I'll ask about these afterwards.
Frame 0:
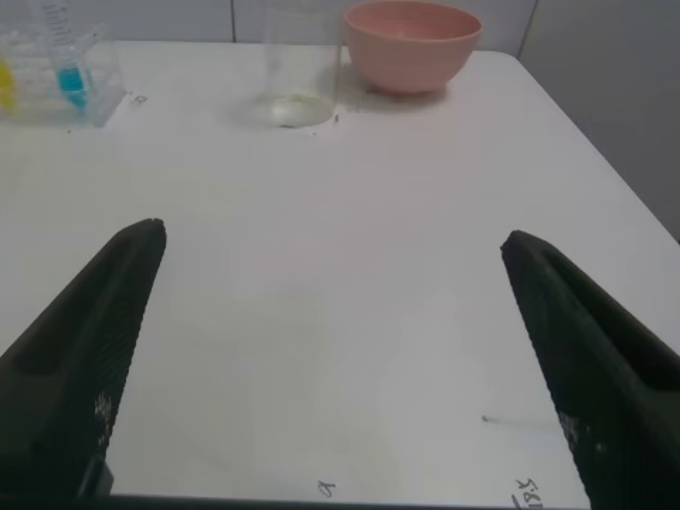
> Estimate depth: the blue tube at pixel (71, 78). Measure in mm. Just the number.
410
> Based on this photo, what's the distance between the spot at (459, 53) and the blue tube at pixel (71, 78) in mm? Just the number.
379
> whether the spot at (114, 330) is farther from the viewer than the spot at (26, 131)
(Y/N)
N
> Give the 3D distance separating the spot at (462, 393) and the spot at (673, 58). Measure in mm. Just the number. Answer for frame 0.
685
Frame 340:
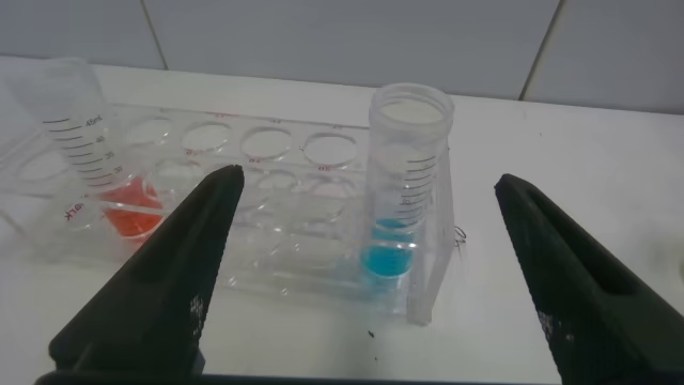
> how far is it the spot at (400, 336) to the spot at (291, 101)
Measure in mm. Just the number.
258
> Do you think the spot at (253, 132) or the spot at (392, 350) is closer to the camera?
spot at (392, 350)
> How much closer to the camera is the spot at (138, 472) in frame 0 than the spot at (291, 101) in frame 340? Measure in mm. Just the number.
157
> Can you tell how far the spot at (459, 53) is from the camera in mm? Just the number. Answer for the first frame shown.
475
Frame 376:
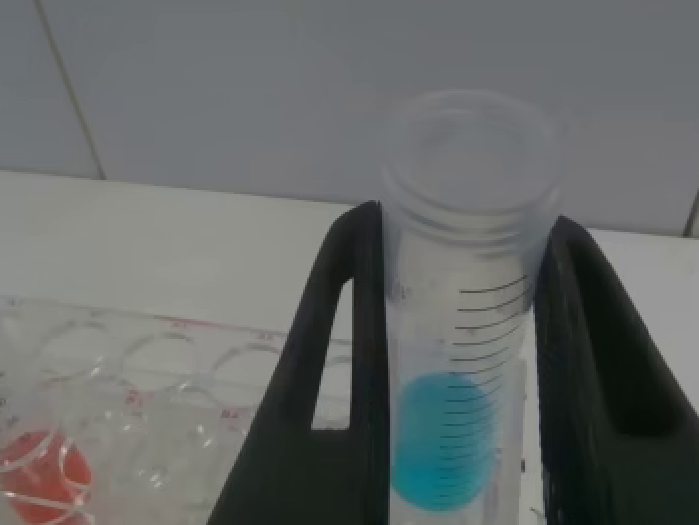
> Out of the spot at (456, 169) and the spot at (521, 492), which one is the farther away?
spot at (521, 492)
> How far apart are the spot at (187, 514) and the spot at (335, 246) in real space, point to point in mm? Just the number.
193
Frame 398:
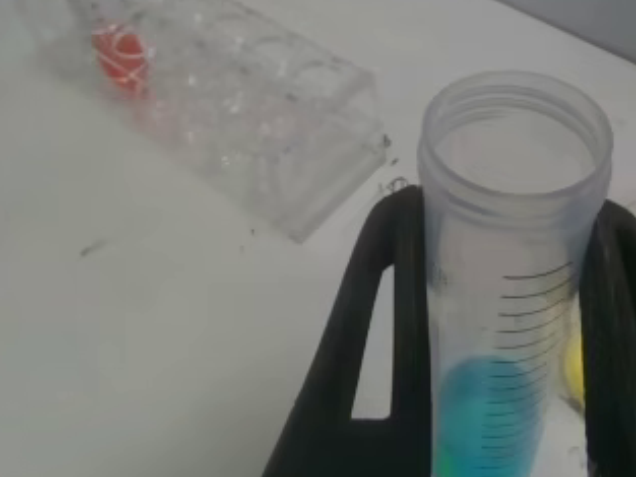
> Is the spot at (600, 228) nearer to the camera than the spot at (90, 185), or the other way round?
spot at (600, 228)
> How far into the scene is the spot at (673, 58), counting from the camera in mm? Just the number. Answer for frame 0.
687
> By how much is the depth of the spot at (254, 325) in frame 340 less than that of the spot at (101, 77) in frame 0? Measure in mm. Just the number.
267
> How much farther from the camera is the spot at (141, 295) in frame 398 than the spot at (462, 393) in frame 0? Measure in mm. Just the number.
153
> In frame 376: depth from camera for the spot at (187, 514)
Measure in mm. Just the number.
265
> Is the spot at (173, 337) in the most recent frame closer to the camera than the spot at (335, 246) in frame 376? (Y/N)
N
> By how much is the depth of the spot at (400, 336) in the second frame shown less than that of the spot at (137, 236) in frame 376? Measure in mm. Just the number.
240
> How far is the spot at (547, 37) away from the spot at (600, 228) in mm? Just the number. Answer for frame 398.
419
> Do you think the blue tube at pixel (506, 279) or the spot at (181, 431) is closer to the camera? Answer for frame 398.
blue tube at pixel (506, 279)
